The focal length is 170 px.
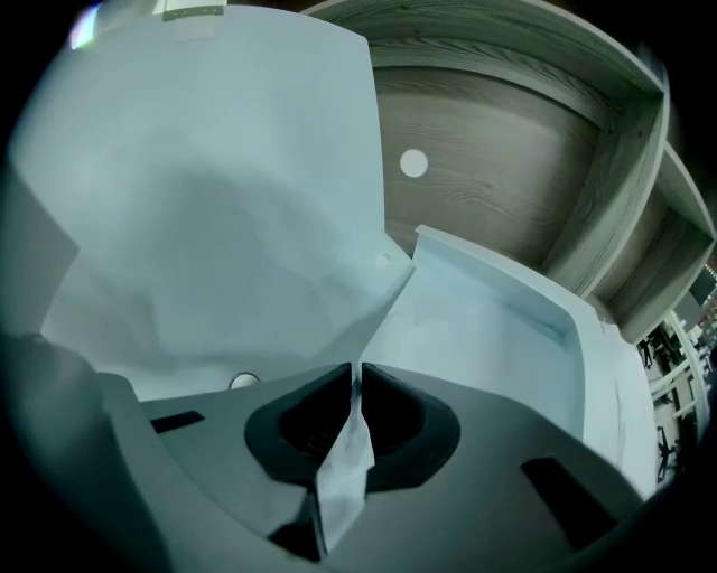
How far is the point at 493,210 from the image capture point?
236mm

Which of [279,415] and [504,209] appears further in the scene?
[504,209]

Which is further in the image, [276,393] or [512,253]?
[512,253]

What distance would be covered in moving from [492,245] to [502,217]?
0.057 meters

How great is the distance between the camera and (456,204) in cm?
26.3

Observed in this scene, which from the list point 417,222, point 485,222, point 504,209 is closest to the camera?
point 504,209

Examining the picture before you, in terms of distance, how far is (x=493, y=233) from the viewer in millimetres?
258

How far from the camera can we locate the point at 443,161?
9.04 inches

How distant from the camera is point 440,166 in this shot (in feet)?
0.774

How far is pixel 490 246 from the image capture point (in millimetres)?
273

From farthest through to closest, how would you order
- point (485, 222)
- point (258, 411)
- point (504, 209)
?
1. point (485, 222)
2. point (504, 209)
3. point (258, 411)

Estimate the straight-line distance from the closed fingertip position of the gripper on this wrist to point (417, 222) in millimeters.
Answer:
301

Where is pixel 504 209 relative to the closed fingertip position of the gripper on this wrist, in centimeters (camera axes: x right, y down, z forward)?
(25.6, -17.9, 11.8)

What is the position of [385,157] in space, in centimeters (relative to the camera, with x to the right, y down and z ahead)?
(4.8, -23.1, 26.6)

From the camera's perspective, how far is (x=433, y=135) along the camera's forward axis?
0.687ft

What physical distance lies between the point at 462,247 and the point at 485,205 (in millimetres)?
169

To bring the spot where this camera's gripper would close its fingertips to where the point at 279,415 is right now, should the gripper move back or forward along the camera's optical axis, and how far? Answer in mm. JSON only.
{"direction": "back", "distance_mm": 54}

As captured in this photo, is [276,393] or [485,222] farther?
[485,222]

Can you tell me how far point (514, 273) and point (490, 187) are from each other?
18.7 centimetres

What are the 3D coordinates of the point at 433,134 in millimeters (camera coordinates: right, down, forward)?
(118, -240, 208)

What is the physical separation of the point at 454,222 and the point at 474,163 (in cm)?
11.0

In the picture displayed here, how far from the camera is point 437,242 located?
0.175 m

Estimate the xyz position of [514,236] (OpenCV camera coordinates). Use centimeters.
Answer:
(28.3, -8.5, 23.9)

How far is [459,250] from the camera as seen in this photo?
0.159 meters

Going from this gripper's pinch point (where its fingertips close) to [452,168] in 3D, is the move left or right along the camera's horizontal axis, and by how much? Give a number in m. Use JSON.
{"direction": "right", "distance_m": 0.161}

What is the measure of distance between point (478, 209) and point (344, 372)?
325mm

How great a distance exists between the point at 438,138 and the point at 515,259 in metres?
0.253
